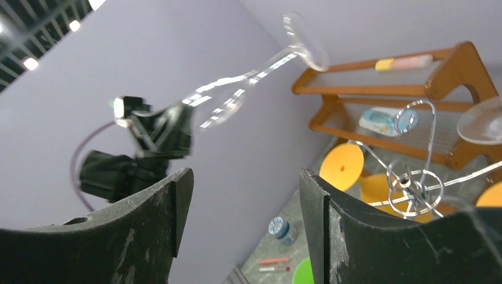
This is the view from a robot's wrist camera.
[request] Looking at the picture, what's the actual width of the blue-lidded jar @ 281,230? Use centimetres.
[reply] About 6.1 centimetres across.
